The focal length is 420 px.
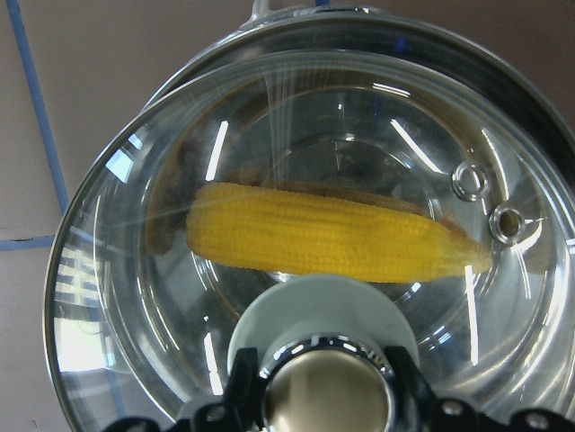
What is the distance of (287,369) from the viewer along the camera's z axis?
130 mm

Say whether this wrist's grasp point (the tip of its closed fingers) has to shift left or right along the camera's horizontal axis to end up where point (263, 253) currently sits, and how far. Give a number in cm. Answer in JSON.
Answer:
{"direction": "left", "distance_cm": 2.8}

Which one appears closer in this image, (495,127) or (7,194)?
(495,127)

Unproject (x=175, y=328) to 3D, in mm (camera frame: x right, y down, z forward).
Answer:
(-67, 65, 237)

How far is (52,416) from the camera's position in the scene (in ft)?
1.390

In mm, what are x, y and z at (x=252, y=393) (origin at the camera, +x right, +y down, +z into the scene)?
(-13, 57, 130)

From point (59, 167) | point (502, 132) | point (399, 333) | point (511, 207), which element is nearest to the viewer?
point (399, 333)

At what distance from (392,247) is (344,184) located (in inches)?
1.86

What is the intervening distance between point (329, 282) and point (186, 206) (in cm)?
11.1

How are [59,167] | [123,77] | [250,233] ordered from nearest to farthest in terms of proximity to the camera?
[250,233] < [123,77] < [59,167]

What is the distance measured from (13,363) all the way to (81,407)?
29.4 centimetres

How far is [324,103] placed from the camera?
21.4 centimetres

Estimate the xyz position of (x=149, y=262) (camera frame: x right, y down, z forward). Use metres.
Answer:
(-0.077, 0.026, 0.224)

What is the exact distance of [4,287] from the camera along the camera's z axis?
0.393 metres

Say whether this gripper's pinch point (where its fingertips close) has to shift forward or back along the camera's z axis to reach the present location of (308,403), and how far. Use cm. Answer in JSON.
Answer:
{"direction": "back", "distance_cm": 3.4}

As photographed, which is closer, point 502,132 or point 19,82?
point 502,132

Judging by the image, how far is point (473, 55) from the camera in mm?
174

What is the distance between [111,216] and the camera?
0.664 ft

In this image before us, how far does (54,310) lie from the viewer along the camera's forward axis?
190mm

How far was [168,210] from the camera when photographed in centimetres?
22.1

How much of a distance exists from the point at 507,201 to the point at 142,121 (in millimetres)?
180

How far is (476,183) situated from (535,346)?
0.085 m

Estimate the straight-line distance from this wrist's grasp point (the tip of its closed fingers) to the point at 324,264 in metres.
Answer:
0.085

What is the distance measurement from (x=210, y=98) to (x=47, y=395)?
38.9cm

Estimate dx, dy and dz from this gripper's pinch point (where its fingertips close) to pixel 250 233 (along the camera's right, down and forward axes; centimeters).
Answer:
(-3.5, -4.9, 7.8)

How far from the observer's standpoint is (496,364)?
0.707 ft
